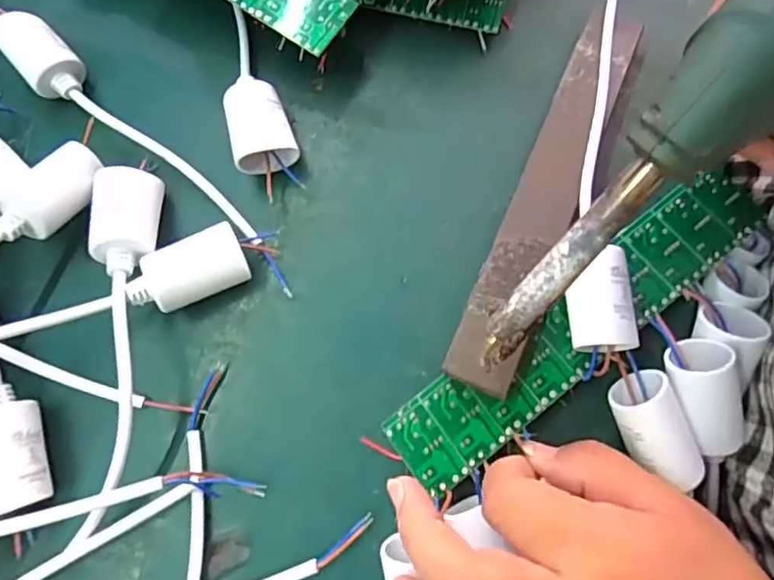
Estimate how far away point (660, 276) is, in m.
0.278
